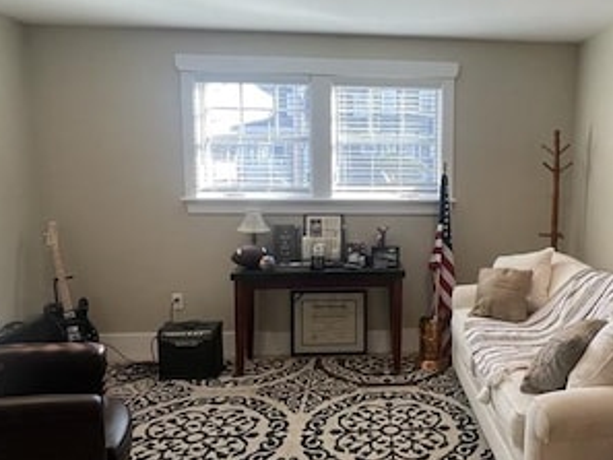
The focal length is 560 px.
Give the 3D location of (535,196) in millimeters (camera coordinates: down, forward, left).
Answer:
(-267, 4236, -1869)

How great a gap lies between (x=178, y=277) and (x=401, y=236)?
1.75 m

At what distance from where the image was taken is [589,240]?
3.82 metres

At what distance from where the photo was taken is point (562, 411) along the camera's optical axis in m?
1.91

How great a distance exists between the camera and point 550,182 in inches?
166

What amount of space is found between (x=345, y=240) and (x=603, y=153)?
2021 millimetres

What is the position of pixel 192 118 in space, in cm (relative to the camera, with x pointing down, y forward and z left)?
(-83, 445, 79)

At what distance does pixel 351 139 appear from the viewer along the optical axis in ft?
14.4

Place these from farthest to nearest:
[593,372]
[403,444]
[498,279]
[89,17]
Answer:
[89,17]
[498,279]
[403,444]
[593,372]

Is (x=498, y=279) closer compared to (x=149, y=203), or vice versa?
(x=498, y=279)

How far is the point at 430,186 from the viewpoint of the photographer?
4361 millimetres

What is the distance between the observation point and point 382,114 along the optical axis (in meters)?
4.33

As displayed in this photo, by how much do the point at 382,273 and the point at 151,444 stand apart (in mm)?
1777

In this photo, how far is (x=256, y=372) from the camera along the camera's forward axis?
13.6 feet

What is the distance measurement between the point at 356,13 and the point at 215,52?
1.22 meters

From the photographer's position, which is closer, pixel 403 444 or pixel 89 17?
pixel 403 444

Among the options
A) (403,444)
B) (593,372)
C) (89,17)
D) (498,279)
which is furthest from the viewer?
(89,17)

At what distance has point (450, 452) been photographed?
2766 millimetres

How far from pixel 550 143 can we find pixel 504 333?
1860mm

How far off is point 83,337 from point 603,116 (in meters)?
3.96

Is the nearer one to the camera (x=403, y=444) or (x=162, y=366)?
(x=403, y=444)

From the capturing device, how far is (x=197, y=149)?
177 inches

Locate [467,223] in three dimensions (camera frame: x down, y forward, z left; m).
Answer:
(-0.05, 4.31, -1.32)
